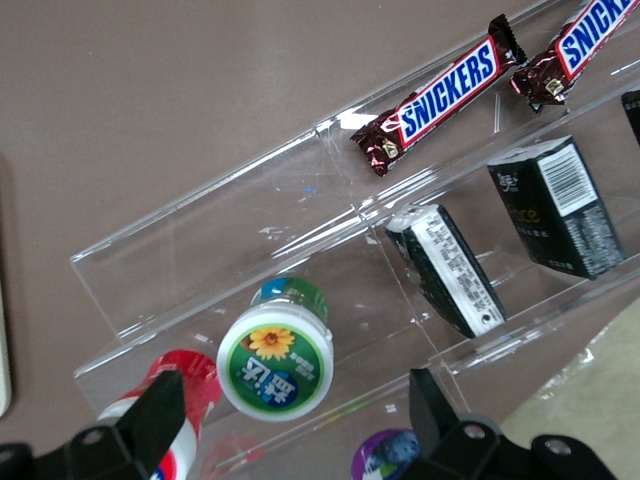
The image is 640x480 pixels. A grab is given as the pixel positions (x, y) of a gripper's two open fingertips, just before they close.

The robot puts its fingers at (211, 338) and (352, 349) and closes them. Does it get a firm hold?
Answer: Yes

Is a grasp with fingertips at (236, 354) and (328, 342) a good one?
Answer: No

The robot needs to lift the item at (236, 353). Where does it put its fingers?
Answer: [[215, 322], [350, 365]]

